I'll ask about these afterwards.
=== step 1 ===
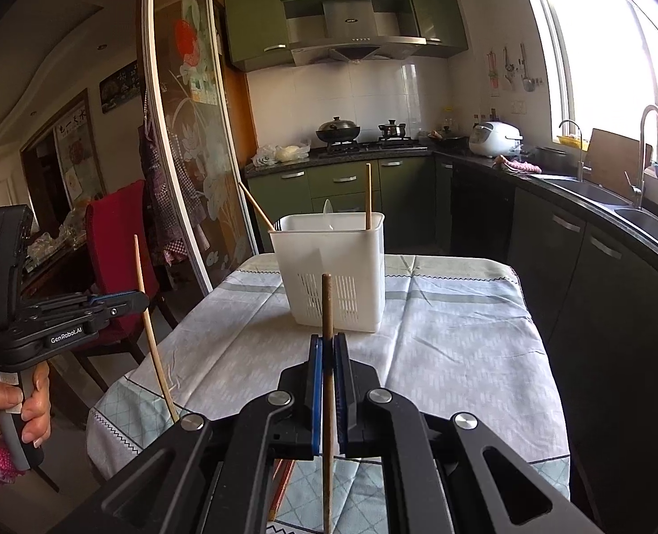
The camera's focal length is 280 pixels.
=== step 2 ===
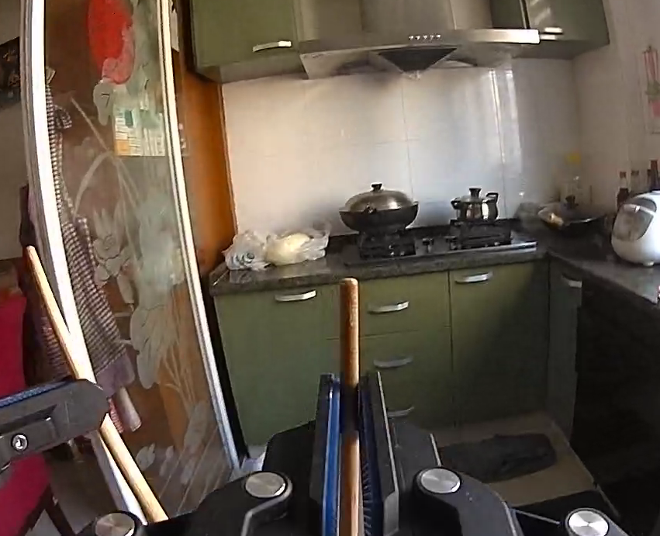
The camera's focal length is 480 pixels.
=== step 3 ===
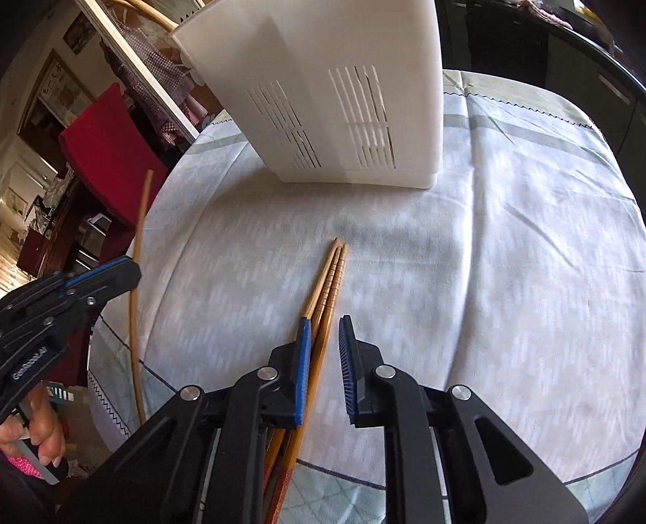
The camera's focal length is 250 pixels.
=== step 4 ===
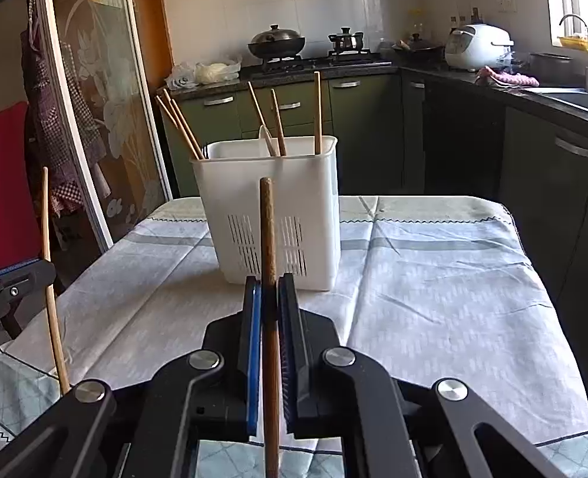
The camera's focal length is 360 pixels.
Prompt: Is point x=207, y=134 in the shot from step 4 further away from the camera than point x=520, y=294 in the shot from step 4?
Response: yes

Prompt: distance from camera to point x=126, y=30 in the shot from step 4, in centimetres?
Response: Point x=126, y=30 in the shot from step 4 sits about 132.2 cm away.

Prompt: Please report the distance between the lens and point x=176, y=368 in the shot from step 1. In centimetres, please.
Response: Point x=176, y=368 in the shot from step 1 sits about 35.8 cm away.

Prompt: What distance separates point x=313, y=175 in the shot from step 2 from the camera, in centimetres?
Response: I'd estimate 217.4 cm.

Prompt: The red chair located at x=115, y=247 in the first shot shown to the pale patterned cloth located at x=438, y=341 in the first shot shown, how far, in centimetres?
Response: Just about 112.4 cm.

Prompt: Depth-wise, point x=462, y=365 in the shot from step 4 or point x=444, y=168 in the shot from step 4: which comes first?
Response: Should be point x=462, y=365 in the shot from step 4.

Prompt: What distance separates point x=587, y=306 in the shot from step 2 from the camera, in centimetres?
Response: Maybe 135.4 cm.

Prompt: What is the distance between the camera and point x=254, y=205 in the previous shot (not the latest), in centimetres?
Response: Somewhere near 20.7 cm.

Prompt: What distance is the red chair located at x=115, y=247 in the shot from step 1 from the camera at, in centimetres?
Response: Estimated at 84.8 cm.

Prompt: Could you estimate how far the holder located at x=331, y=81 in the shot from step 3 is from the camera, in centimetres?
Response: I'd say 9.9 cm.

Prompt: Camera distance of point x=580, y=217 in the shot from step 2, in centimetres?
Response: I'd estimate 173.3 cm.

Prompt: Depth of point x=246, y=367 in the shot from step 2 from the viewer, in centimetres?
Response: It's roughly 180.7 cm from the lens.

